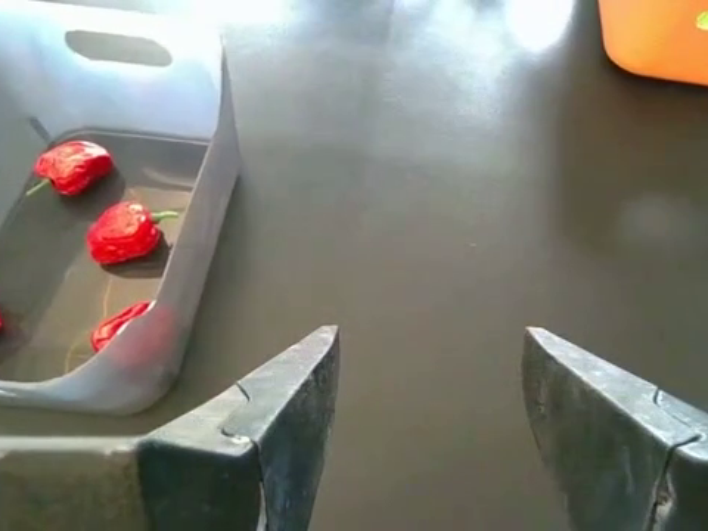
(1) I want to know how far the spot at pixel (583, 149) is from the camera. Answer in m.
Solution: 0.328
(2) Estimate the distance between the camera and the spot at pixel (530, 474). Answer in m.
Solution: 0.224
(3) Let me know whether the spot at pixel (534, 162) is farther from the camera than 0.2 m. Answer yes or no.
Solution: yes
(4) How much more distant than the spot at pixel (450, 179) is the spot at pixel (497, 81), in m?
Solution: 0.047
(5) From where the camera sits, does the spot at pixel (363, 216) lie nearer than the spot at pixel (488, 370)? Answer yes or no.
Solution: no
(6) I'd like to know the distance between the spot at pixel (497, 81) and the spot at pixel (450, 179). Answer in m.
Solution: 0.107
